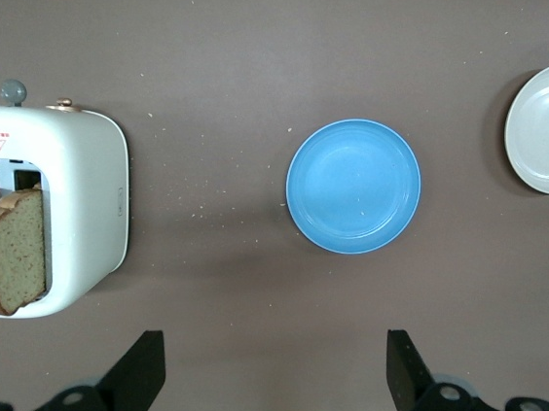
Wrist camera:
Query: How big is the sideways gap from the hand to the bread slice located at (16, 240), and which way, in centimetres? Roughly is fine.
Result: Approximately 25 cm left.
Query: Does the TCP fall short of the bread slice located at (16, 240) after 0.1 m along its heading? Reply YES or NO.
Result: YES
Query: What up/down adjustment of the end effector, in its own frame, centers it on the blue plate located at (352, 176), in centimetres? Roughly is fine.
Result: Go 6 cm up.
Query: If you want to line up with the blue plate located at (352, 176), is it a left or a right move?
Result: I'd say right.
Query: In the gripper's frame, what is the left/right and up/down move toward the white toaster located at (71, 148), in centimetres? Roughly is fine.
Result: Go 22 cm left and 9 cm up.
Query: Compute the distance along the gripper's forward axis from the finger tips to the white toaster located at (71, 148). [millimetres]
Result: The white toaster located at (71, 148): 227 mm.
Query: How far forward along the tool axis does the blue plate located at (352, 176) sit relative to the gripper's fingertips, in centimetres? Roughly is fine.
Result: 40 cm more.
